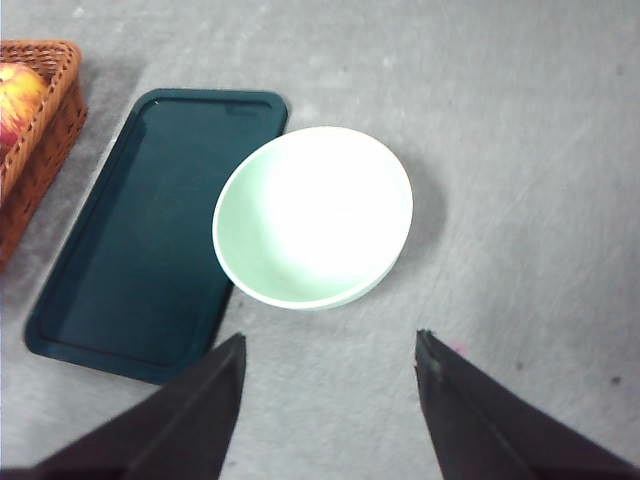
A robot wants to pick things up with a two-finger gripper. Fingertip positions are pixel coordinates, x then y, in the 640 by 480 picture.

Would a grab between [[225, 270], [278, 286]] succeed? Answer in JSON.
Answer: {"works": false, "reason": "slips"}

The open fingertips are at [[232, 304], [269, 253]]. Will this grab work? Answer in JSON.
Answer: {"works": true}

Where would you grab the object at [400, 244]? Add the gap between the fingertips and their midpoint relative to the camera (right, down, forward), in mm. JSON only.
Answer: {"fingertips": [[206, 218], [280, 244]], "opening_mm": 68, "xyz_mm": [-65, -6, 341]}

